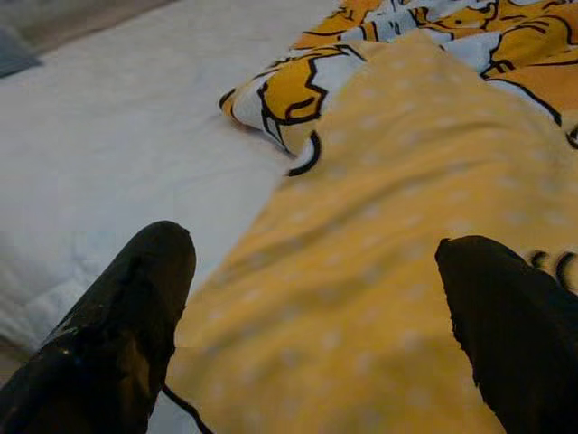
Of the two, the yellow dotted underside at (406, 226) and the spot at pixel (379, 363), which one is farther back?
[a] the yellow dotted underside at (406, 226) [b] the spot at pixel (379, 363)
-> a
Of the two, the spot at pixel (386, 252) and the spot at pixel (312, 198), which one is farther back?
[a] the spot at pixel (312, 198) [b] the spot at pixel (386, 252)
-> a
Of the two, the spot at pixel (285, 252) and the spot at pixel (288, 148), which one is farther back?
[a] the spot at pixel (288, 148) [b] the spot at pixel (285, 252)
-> a
